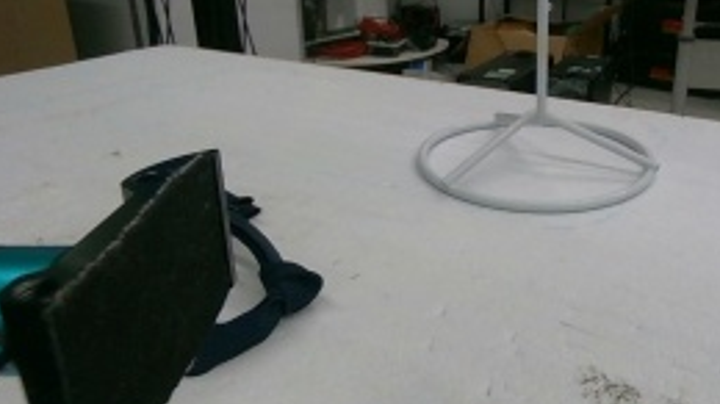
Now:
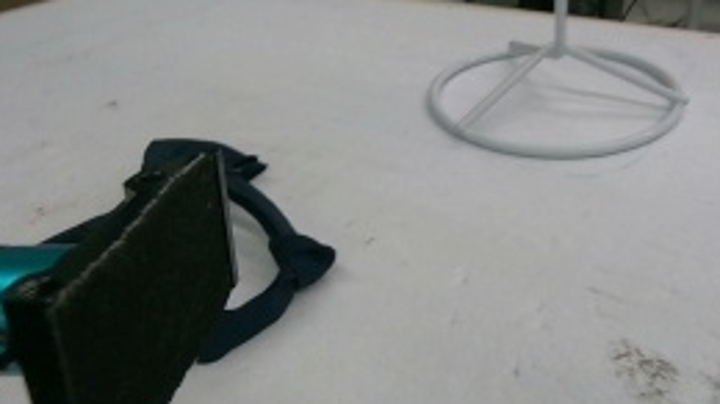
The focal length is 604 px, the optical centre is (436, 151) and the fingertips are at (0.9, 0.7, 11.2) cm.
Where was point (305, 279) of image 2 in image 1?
[291, 304]
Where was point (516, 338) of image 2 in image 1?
[490, 363]
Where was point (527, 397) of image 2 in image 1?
out of view
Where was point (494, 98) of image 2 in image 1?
[477, 158]
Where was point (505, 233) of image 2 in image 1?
[484, 274]
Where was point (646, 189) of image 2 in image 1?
[618, 240]
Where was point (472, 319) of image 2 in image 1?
[448, 345]
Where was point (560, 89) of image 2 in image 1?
[541, 155]
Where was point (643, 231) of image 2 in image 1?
[614, 275]
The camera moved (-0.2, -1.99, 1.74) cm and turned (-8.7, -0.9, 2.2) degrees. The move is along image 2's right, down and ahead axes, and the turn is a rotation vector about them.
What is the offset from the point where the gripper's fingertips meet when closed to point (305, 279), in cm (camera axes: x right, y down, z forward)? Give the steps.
In image 1: (291, 304)
Lens distortion: small
Corrected for the turn = (291, 304) rotated by (8.7, 0.9, -2.2) degrees = (309, 214)
Shift in y = 214 - 279 = -65 px
Pixels from centre = 214 - 151 = 63 px
Depth = (focal length · move down - pixels from centre · move ahead) / shift = (604 · (-1.99) - 63 · 1.74) / (-65) = (-1201.96 - 109.62) / (-65) = -1311.58 / (-65) = 20.2 cm
Right of the camera = (x - centre x) · depth / focal length = (305 - 436) · 20.2 / 604 = -4.4 cm
Down from the camera = (y - centre y) · depth / focal length = (279 - 151) · 20.2 / 604 = 4.3 cm
From the fingertips = (right, down, depth) - fingertips = (-4.4, 4.3, 20.2) - (0.9, 0.7, 11.2) = (-5.3, 3.6, 9.0) cm
If I closed now, would that point be between the fingertips? no
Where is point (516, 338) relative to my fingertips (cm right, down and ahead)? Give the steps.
In image 1: (490, 363)
Lens distortion: small
Corrected for the turn = (490, 363) rotated by (8.7, 0.9, -2.2) degrees = (503, 262)
Shift in y = 262 - 338 = -76 px
Pixels from centre = 262 - 151 = 111 px
Depth = (focal length · move down - pixels from centre · move ahead) / shift = (604 · (-1.99) - 111 · 1.74) / (-76) = (-1201.96 - 193.14) / (-76) = -1395.1 / (-76) = 18.4 cm
Right of the camera = (x - centre x) · depth / focal length = (516 - 436) · 18.4 / 604 = 2.4 cm
Down from the camera = (y - centre y) · depth / focal length = (338 - 151) · 18.4 / 604 = 5.7 cm
From the fingertips = (right, down, depth) - fingertips = (2.4, 5.7, 18.4) - (0.9, 0.7, 11.2) = (1.5, 5.0, 7.2) cm
If I closed now, would that point be between the fingertips? no
